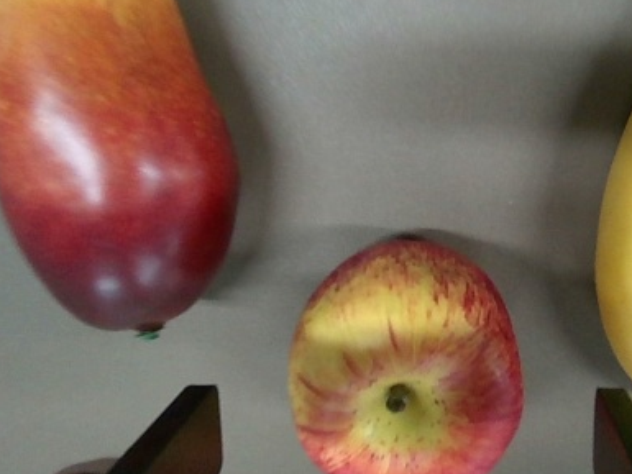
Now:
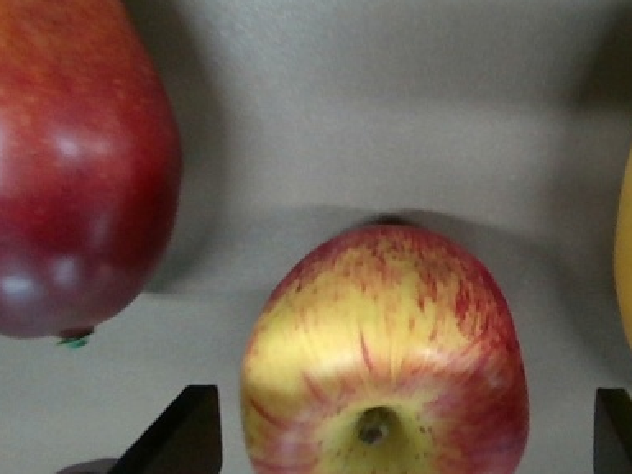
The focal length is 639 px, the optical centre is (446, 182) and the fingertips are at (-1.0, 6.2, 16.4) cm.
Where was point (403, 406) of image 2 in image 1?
[422, 382]
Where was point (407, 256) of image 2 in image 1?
[424, 264]
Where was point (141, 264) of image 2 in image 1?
[206, 272]
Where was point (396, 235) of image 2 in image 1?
[414, 247]
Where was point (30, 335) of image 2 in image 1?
[115, 328]
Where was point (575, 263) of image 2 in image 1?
[563, 272]
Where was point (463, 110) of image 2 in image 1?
[469, 146]
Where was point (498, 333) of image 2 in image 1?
[497, 325]
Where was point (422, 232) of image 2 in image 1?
[435, 246]
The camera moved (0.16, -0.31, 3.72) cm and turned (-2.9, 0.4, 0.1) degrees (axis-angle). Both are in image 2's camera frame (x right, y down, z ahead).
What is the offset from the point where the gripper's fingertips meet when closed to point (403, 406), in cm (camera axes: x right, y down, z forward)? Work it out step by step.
In image 1: (422, 382)
Lens distortion: small
Without the rotation = (422, 382) rotated by (2.9, -0.4, -0.1) degrees = (418, 347)
Disparity in y = 347 - 406 = -59 px
Pixels from centre = 347 - 182 = 165 px
Depth = (focal length × move down - pixels from centre × move ahead) / disparity = (639 × (-0.31) - 165 × 3.72) / (-59) = (-198.09 - 613.8) / (-59) = -811.89 / (-59) = 13.8 cm
Right of the camera = (x - centre x) × depth / focal length = (403 - 446) × 13.8 / 639 = -0.9 cm
Down from the camera = (y - centre y) × depth / focal length = (406 - 182) × 13.8 / 639 = 4.8 cm
From the fingertips = (right, down, depth) - fingertips = (-0.9, 4.8, 13.8) - (-1.0, 6.2, 16.4) = (0.1, -1.4, -2.6) cm
Between the fingers? maybe
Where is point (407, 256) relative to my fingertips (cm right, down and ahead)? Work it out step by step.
In image 1: (424, 264)
Lens distortion: small
Without the rotation = (424, 264) rotated by (2.9, -0.4, -0.1) degrees = (420, 231)
Disparity in y = 231 - 256 = -25 px
Pixels from centre = 231 - 182 = 49 px
Depth = (focal length × move down - pixels from centre × move ahead) / disparity = (639 × (-0.31) - 49 × 3.72) / (-25) = (-198.09 - 182.28) / (-25) = -380.37 / (-25) = 15.2 cm
Right of the camera = (x - centre x) × depth / focal length = (407 - 446) × 15.2 / 639 = -0.9 cm
Down from the camera = (y - centre y) × depth / focal length = (256 - 182) × 15.2 / 639 = 1.8 cm
From the fingertips = (right, down, depth) - fingertips = (-0.9, 1.8, 15.2) - (-1.0, 6.2, 16.4) = (0.1, -4.4, -1.2) cm
Between the fingers? no
